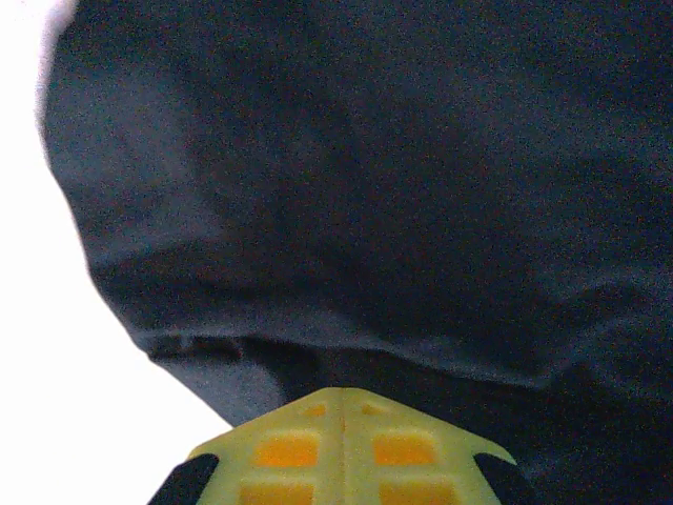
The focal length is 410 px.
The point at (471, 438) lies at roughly 0.068 m from the camera.
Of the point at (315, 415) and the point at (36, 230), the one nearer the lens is the point at (315, 415).
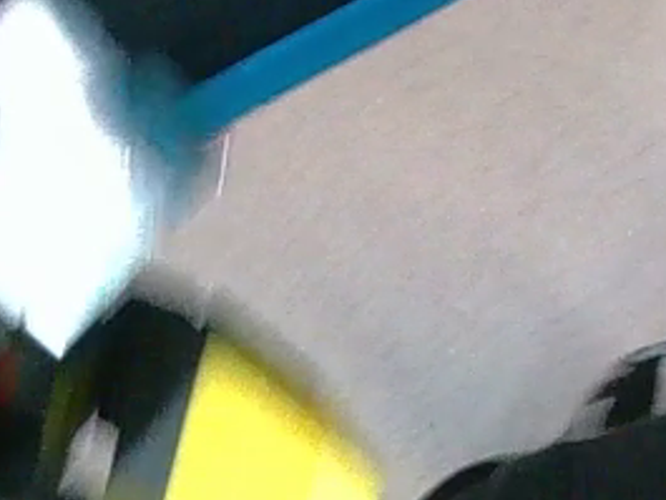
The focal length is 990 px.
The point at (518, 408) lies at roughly 0.463 m from the camera.
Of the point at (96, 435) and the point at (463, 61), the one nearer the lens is the point at (96, 435).
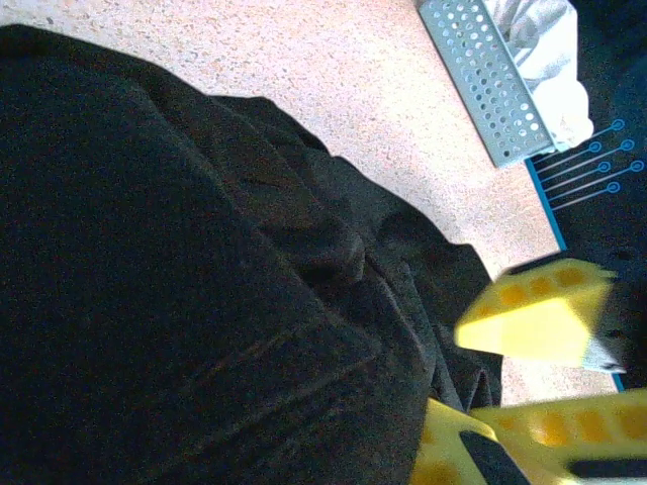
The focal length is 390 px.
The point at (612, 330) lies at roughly 0.170 m from the camera.
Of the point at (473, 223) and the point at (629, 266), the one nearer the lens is the point at (629, 266).
